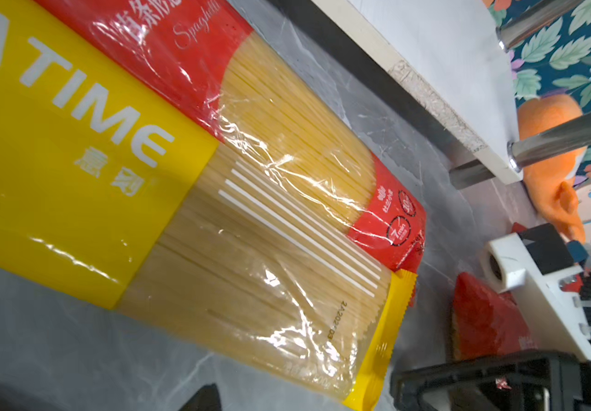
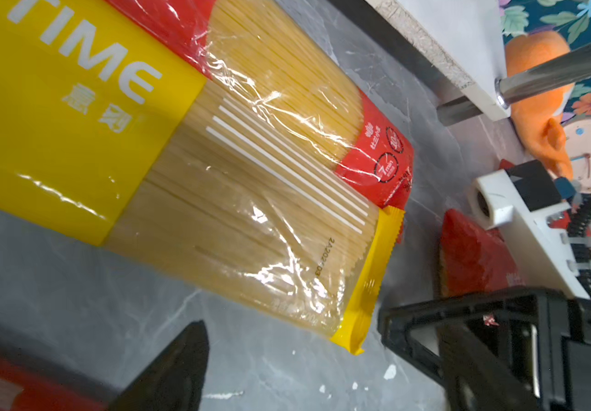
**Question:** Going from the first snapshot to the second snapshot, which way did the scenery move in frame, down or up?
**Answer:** up

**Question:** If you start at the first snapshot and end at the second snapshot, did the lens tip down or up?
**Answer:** down

